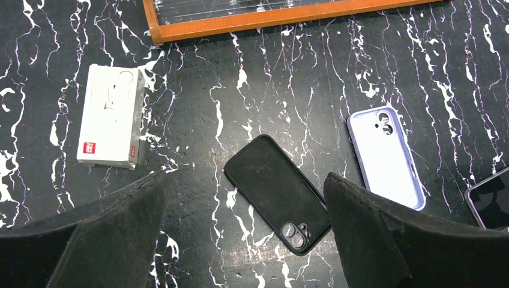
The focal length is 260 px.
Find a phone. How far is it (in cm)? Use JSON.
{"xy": [262, 172], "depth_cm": 33.4}
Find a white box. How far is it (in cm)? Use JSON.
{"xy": [108, 145], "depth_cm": 28.2}
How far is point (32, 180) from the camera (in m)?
0.296
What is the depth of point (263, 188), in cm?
33.0
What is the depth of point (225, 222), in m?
0.320
